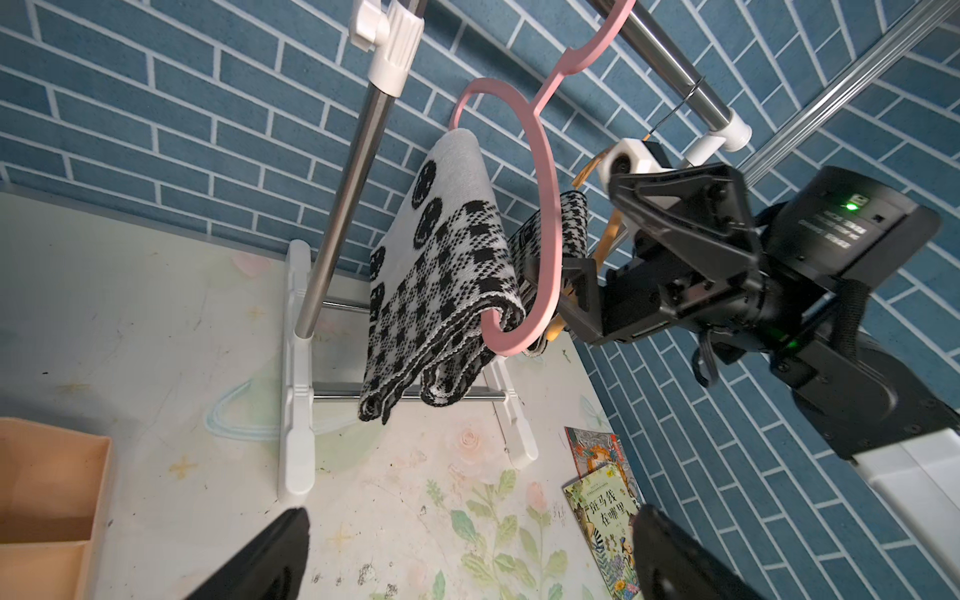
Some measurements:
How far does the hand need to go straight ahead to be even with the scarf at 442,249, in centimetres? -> About 27.0 centimeters.
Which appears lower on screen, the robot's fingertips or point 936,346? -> The robot's fingertips.
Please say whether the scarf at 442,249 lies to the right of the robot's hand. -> No.
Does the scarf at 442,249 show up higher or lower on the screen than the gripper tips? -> Higher.
